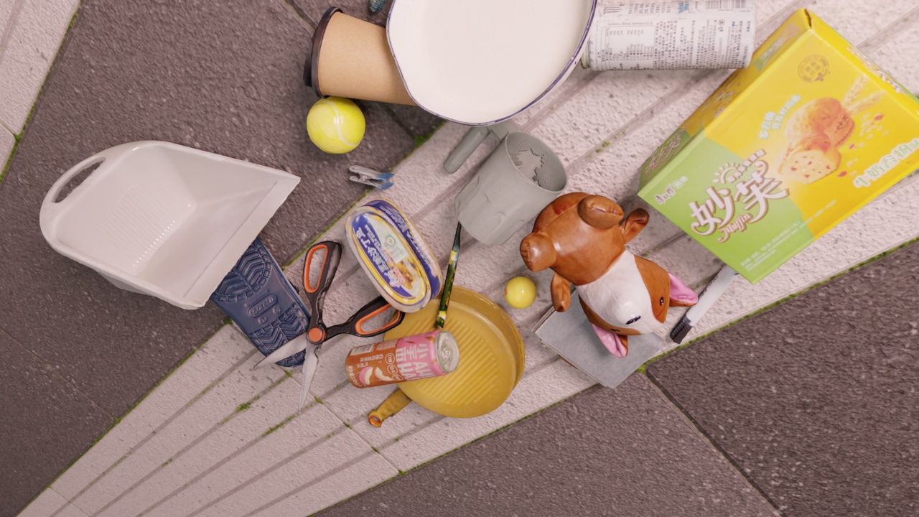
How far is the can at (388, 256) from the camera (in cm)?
81.7
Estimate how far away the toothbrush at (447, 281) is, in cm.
81.0
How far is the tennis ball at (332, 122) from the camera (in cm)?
74.8
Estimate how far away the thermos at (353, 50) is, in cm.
68.3
